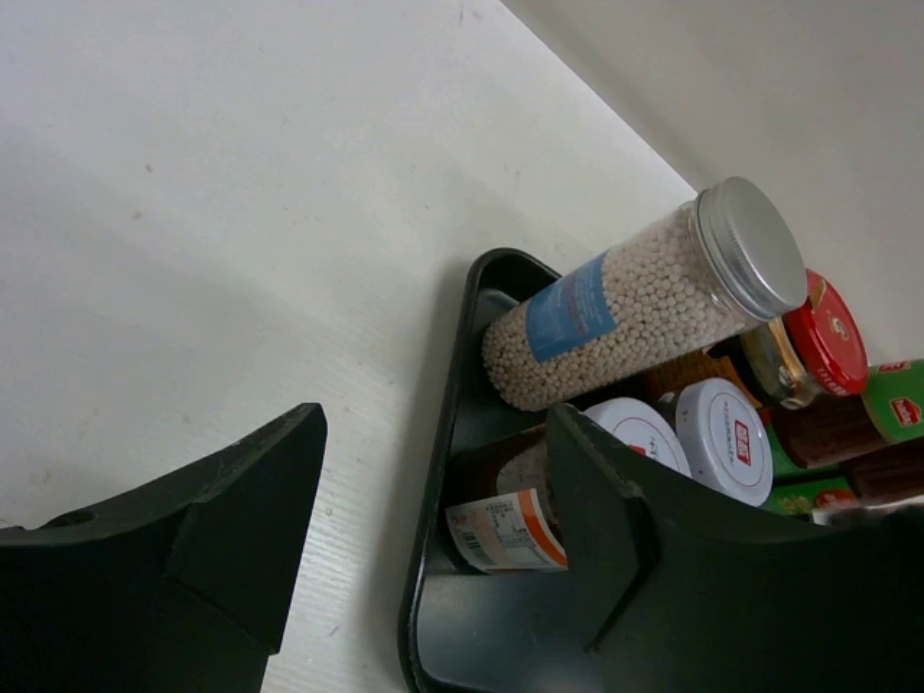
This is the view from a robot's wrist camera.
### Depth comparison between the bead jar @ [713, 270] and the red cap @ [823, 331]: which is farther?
The red cap.

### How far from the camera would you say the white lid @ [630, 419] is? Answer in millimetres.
216 millimetres.

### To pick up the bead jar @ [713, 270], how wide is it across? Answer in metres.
0.055 metres.

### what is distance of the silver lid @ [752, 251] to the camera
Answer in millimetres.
205 millimetres.

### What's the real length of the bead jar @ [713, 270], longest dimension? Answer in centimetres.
15.4 centimetres.

